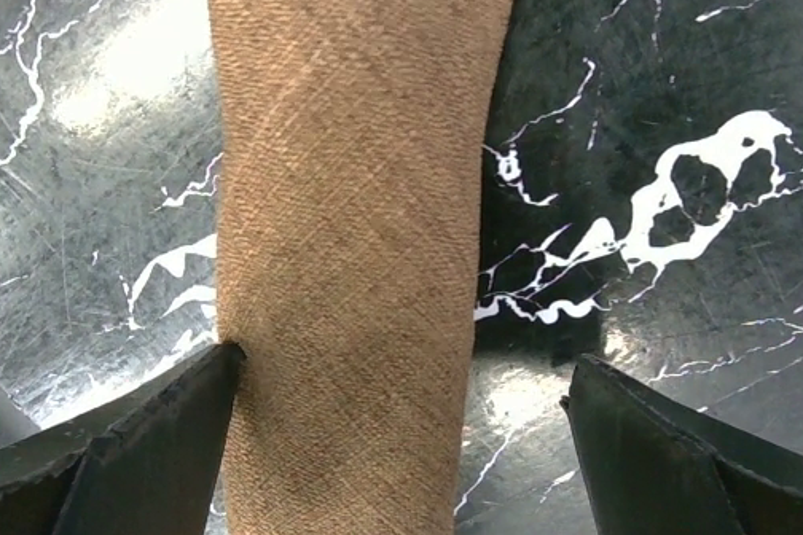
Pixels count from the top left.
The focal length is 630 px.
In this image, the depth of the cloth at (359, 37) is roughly 4in.
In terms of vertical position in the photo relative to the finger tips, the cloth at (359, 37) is further up.
